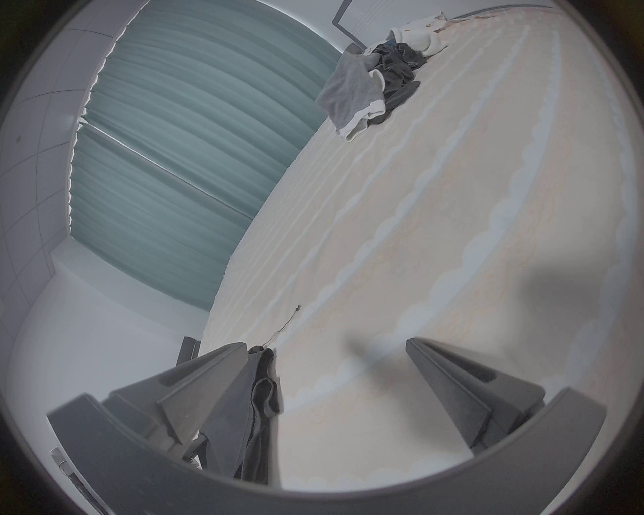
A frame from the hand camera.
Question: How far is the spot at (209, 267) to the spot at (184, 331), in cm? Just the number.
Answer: 94.0

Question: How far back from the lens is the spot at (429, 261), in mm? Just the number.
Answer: 101

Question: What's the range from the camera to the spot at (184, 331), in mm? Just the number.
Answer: 1775

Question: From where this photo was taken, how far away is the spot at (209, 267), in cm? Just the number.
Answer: 184.0

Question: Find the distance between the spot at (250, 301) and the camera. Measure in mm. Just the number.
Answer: 361

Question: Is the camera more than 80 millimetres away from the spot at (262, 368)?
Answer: yep

